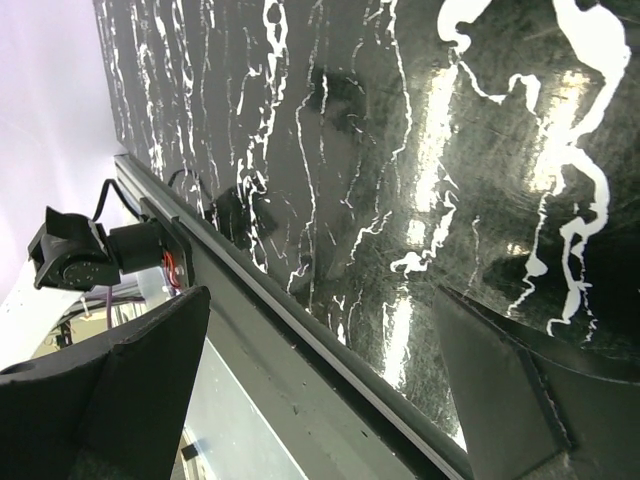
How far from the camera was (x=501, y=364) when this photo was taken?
0.307 feet

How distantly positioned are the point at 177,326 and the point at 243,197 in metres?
0.207

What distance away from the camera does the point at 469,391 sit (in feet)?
0.373

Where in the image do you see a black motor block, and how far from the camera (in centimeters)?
(80, 250), 43.5 centimeters

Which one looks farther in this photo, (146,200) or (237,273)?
(146,200)

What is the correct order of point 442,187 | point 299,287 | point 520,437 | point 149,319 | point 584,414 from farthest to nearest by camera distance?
point 299,287 > point 442,187 > point 149,319 > point 520,437 > point 584,414

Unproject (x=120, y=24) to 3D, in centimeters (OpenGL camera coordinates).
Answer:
(-26.0, 28.1, -49.5)

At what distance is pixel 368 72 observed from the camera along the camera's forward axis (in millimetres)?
176

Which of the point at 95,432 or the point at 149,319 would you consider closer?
the point at 95,432

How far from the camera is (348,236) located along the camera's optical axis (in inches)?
8.54

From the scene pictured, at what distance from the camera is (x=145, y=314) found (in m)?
0.114

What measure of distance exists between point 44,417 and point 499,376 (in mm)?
93

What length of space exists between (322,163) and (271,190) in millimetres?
65

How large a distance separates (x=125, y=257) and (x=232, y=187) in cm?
24.6

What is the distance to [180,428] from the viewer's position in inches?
4.76

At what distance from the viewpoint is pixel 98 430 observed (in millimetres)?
77

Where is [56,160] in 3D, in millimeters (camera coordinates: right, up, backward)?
(-470, 147, -681)

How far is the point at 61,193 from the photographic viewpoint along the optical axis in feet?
2.329
